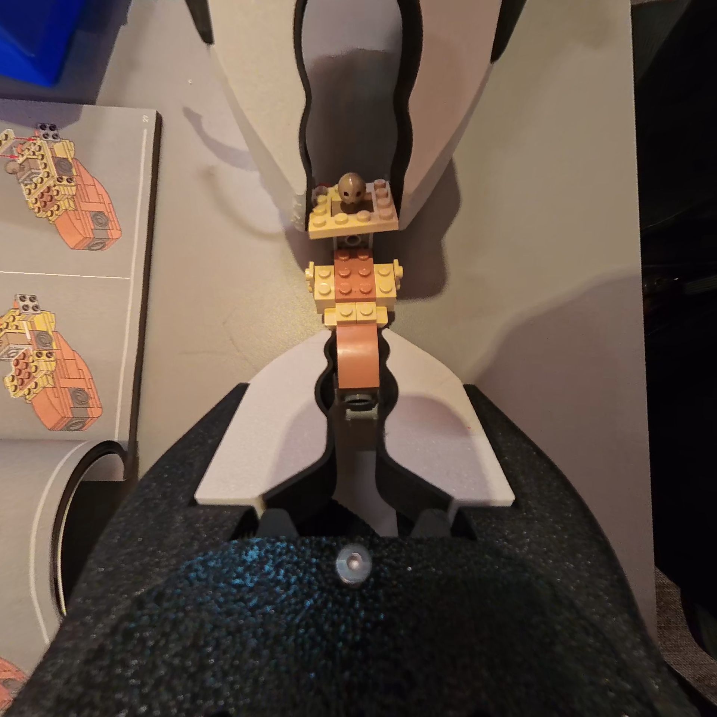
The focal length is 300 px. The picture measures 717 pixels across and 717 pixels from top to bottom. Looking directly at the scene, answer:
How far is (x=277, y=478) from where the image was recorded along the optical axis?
0.066 meters

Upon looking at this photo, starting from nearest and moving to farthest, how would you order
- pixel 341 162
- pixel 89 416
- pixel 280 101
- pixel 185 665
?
1. pixel 185 665
2. pixel 280 101
3. pixel 89 416
4. pixel 341 162

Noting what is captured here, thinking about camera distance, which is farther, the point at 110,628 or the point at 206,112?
the point at 206,112

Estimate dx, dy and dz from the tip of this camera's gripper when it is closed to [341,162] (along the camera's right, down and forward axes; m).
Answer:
(-0.009, -0.100, 0.027)

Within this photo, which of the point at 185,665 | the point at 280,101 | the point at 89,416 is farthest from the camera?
the point at 89,416

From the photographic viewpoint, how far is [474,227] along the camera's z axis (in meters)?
0.172

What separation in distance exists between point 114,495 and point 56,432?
4.2 centimetres

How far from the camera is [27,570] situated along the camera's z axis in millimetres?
110

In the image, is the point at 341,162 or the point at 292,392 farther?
the point at 341,162

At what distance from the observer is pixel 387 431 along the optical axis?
0.255ft

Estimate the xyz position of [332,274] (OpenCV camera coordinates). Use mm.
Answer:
(-10, -34, 121)

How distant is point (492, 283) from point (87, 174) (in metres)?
0.226

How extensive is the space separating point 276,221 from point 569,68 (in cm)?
20.0

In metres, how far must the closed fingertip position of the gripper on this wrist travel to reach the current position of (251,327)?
0.060

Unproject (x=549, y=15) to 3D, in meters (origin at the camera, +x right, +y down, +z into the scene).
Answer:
(0.116, -0.210, 0.184)

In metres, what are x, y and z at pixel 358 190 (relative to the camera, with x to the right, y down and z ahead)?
(0.000, -0.060, 0.107)

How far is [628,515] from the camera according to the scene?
165 mm

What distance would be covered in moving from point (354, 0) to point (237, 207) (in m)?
0.144

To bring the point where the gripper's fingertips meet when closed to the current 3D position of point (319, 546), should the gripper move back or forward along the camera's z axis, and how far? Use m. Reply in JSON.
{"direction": "back", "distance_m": 0.092}

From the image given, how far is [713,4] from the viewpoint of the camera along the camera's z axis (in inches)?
6.52

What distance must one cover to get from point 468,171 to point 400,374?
146 mm

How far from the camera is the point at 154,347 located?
0.519 feet

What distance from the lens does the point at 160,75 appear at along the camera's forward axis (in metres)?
0.168

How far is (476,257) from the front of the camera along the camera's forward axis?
17.1 centimetres

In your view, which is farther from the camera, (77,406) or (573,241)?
(573,241)

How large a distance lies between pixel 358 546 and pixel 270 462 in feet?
0.093

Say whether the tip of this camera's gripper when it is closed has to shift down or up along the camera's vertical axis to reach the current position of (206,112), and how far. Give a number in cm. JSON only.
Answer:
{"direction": "up", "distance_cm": 12.7}
